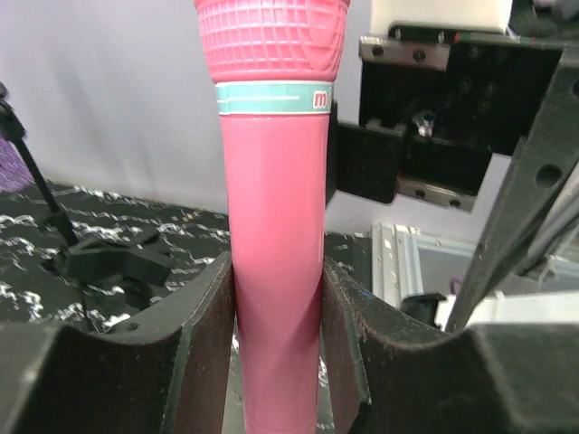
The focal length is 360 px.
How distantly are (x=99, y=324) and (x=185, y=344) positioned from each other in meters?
0.54

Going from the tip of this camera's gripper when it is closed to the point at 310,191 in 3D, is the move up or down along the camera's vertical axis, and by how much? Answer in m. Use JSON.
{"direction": "up", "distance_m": 0.027}

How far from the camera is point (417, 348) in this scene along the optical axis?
43 millimetres

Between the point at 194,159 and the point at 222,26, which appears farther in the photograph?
the point at 194,159

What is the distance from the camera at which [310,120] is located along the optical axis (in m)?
0.10

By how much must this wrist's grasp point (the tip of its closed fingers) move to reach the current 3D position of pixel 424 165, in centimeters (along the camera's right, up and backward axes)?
(8.4, 4.9, -5.5)

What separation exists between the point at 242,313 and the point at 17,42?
0.67 m

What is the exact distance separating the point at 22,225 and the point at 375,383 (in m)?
0.76

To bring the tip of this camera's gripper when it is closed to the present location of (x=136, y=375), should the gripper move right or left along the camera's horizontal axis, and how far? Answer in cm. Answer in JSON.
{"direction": "left", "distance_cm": 1.9}

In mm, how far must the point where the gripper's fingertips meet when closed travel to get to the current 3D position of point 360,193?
100

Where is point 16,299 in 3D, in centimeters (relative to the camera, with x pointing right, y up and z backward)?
(-41.1, -12.3, -54.0)

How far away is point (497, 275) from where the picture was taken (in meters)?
0.15

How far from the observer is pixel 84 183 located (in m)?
0.76

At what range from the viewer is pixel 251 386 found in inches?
5.56

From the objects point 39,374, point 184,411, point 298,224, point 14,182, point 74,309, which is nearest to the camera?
point 39,374

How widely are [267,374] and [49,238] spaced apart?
0.64 m

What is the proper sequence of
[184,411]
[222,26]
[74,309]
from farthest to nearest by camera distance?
[74,309] > [222,26] > [184,411]

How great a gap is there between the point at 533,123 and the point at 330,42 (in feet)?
0.31

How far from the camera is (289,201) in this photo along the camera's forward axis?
4.27 inches

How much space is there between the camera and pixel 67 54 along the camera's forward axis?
0.55m

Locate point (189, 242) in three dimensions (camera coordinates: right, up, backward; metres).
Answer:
(-0.170, -0.041, -0.646)

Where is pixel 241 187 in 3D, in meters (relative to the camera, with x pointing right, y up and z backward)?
(-0.013, 0.010, -0.110)

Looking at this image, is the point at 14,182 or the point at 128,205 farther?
the point at 128,205

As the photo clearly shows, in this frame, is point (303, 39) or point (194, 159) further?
point (194, 159)

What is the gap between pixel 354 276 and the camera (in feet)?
2.09

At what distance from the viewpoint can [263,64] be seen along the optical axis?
0.299 ft

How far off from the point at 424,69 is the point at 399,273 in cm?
52.7
